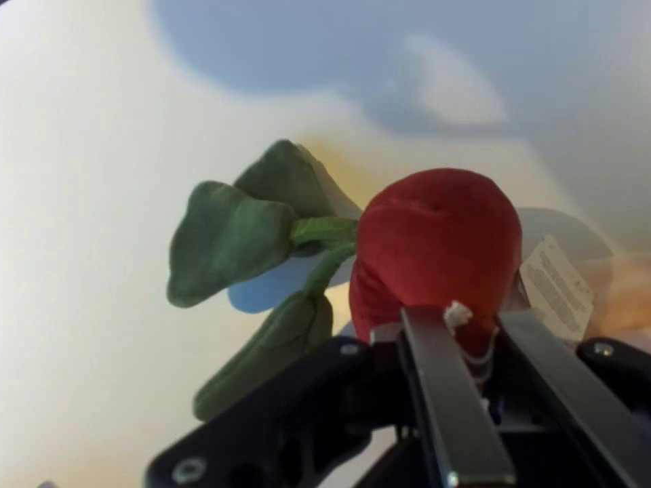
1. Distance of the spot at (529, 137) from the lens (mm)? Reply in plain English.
Estimated at 231 millimeters.
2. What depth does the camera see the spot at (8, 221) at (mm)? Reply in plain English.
Estimated at 348 millimeters.
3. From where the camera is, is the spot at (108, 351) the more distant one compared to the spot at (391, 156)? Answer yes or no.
yes
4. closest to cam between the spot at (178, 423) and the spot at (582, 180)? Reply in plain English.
The spot at (582, 180) is closer.
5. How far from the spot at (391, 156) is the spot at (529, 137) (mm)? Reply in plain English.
67 millimeters or so.
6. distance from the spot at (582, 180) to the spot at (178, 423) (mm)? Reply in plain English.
roughly 247 millimeters
